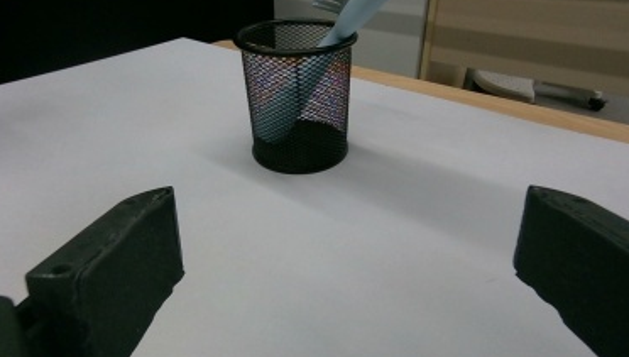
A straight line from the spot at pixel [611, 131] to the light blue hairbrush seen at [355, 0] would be 33 centimetres long.
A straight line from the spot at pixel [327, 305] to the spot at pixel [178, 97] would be 33 centimetres long.
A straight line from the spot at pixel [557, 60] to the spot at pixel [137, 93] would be 129 centimetres long.
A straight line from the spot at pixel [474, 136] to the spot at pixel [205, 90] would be 31 centimetres long.
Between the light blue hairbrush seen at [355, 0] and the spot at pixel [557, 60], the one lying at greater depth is the spot at pixel [557, 60].
